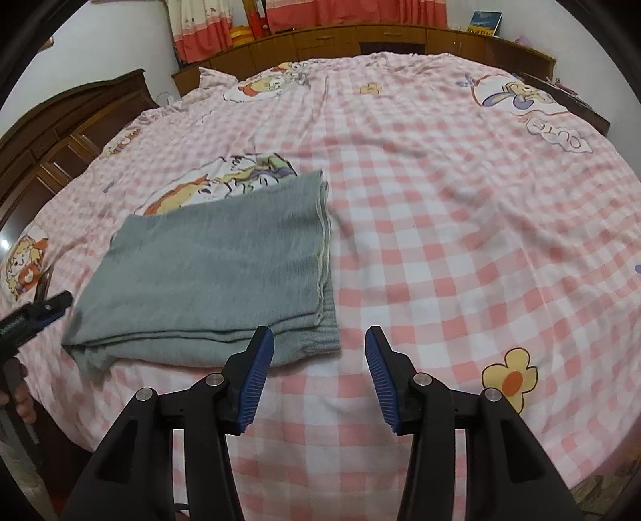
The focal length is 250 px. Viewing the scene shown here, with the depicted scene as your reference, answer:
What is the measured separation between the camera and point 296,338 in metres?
0.152

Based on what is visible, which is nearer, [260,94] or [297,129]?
[297,129]

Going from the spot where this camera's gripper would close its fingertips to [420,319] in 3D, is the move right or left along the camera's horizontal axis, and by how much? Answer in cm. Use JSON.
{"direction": "right", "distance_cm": 6.8}

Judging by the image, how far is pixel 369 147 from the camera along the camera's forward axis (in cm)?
29.1

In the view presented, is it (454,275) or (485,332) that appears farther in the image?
(454,275)

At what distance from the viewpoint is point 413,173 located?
0.252 metres

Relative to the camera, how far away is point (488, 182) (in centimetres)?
18.9

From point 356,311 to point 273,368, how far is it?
0.072 meters

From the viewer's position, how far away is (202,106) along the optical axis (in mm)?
645

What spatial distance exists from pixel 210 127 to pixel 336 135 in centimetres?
34.2

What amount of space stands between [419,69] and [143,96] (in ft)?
5.826

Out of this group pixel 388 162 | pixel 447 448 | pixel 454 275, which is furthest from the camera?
pixel 388 162

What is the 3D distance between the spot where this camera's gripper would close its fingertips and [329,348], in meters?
0.025

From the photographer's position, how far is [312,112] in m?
0.394

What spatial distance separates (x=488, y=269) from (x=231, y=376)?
183 millimetres

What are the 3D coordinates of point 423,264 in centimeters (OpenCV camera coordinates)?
(8.1, -0.4, 18.4)

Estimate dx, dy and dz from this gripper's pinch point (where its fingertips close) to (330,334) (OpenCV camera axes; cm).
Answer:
(0.5, 0.4, 2.2)

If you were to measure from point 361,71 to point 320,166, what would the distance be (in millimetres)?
437

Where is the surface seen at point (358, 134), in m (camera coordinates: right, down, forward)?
(0.052, -0.186, 0.302)

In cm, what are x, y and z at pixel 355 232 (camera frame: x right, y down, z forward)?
(3.0, -3.3, 21.9)

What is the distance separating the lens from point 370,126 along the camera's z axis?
326 millimetres

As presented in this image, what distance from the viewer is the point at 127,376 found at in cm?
16.4

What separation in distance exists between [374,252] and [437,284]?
0.192 feet

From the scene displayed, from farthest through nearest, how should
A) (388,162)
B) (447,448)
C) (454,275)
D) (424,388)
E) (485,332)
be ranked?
(388,162)
(454,275)
(485,332)
(424,388)
(447,448)

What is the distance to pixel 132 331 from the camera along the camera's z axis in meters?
0.155

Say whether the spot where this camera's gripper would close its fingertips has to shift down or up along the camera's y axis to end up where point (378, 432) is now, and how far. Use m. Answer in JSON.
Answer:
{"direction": "down", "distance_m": 0.062}

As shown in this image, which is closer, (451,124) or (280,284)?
(280,284)
